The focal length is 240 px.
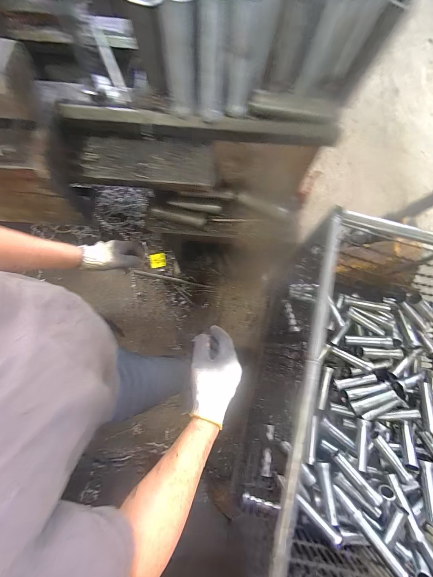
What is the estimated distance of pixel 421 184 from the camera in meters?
1.479

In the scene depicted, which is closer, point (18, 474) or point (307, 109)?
point (18, 474)

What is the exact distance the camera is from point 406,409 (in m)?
0.995

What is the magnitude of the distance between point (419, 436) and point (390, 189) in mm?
1364

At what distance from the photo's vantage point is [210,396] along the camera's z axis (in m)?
0.359

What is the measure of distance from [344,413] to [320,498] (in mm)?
333

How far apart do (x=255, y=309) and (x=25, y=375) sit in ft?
3.771

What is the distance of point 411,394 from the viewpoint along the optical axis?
1.031m

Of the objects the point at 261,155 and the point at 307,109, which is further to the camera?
the point at 261,155

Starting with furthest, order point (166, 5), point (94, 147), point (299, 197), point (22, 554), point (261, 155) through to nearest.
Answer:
point (299, 197), point (261, 155), point (94, 147), point (166, 5), point (22, 554)

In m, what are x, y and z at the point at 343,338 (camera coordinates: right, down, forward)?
(0.585, 0.230, 1.100)

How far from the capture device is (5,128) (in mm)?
476

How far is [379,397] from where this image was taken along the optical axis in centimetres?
101.5

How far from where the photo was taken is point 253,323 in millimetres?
1304

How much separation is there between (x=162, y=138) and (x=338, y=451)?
1255 millimetres

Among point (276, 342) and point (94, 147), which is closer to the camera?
point (94, 147)

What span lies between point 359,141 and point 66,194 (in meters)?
1.807

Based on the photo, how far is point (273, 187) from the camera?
774 mm

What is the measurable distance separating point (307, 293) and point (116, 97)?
1028 millimetres

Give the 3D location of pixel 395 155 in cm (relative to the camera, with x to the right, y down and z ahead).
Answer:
(117.4, -86.8, 155.9)

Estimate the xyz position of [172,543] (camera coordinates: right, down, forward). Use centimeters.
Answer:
(-5.4, 31.8, 29.7)

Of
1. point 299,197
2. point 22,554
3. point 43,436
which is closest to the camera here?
point 22,554

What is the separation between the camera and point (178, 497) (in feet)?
1.028
